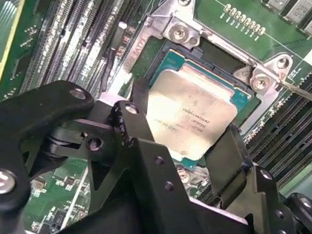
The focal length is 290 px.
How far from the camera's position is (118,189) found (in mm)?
93

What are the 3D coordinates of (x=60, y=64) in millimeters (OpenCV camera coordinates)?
(-47, -26, 146)

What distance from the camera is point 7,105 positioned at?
8.4 cm

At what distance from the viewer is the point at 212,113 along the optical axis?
14.2cm

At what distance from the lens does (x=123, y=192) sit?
0.092 meters

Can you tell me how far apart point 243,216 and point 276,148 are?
0.080 metres

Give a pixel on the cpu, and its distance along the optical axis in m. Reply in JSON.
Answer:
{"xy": [191, 114], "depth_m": 0.143}

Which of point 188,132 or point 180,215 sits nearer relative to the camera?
point 180,215

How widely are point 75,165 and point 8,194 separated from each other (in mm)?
125

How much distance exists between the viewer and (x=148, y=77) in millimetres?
146

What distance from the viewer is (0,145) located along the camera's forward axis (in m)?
0.069

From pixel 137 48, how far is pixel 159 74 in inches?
0.64

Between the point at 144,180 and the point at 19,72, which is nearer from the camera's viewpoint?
the point at 144,180

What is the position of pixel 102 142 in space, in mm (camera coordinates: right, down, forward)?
(-19, 9, 106)

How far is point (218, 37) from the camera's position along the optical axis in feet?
0.444

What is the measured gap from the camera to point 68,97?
0.102 m

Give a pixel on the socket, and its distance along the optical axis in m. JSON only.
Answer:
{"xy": [179, 27], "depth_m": 0.132}

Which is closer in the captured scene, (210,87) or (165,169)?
(165,169)

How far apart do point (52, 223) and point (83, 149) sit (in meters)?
0.133
